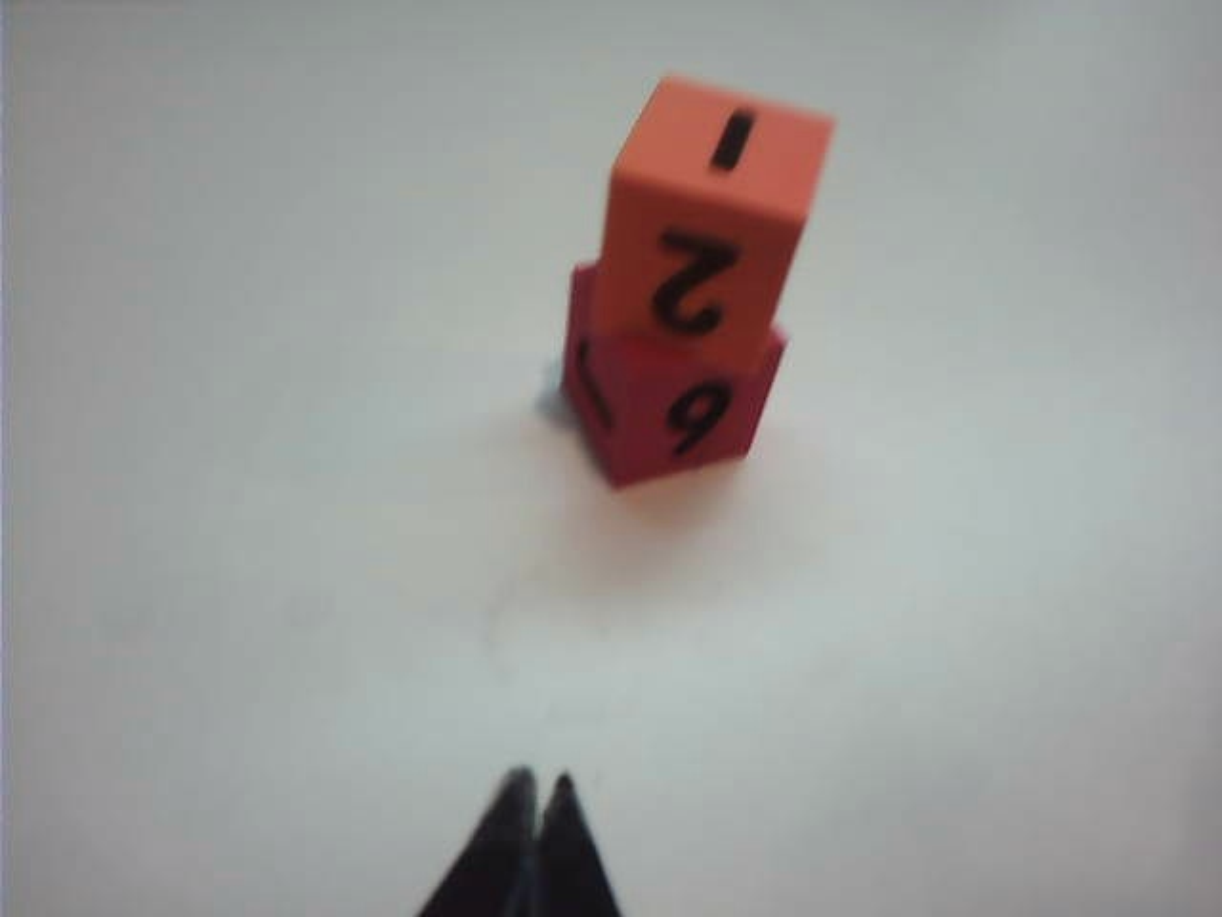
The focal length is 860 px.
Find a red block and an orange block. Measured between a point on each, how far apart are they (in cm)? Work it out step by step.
Red block: at (659, 411), depth ≈ 25.9 cm
Orange block: at (715, 176), depth ≈ 21.7 cm
Offset across the image ≈ 5.7 cm
Depth offset = 25.9 - 21.7 = 4.2 cm
Straight-line distance = √(offset across the image² + depth offset²) = √(5.7² + 4.2²) = 7.1 cm
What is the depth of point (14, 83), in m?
0.385
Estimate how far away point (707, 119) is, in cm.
23.2
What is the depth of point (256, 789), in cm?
20.9
